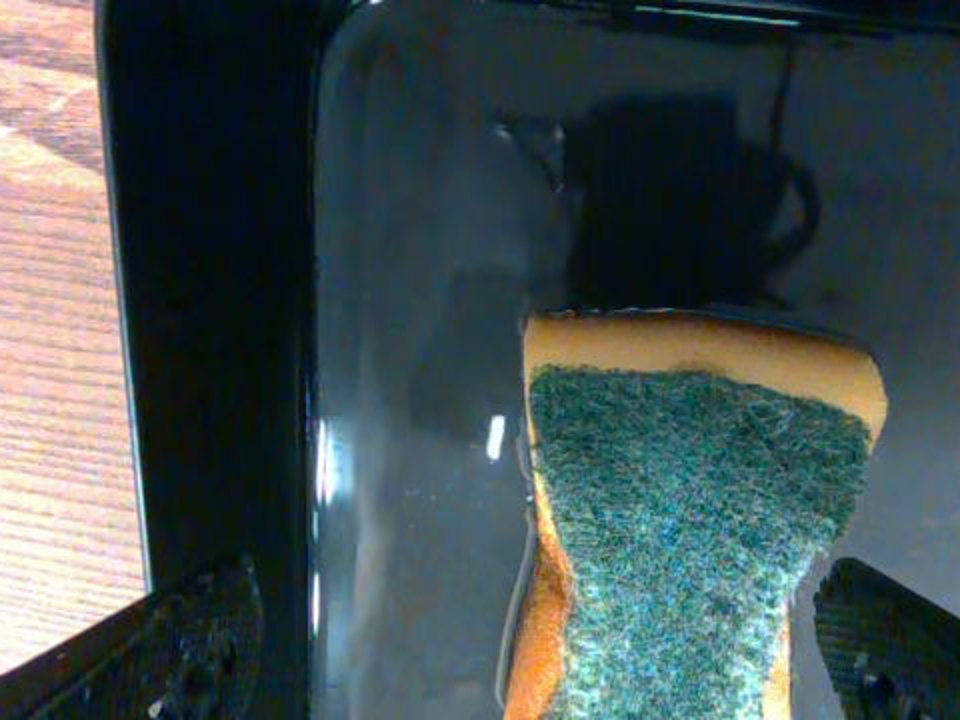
**Question:** To have my jaws aim straight at the sponge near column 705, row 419, which way in my camera view: up or down?
**Answer:** Shift up, then it points at the sponge.

**Question:** The sponge, left or right of the fingertips, and how much?
**Answer:** It's 2.5 centimeters right.

**Question:** From the fingertips, how far forward (along the gripper axis) is the sponge?
**Answer:** About 1.1 centimeters along the axis.

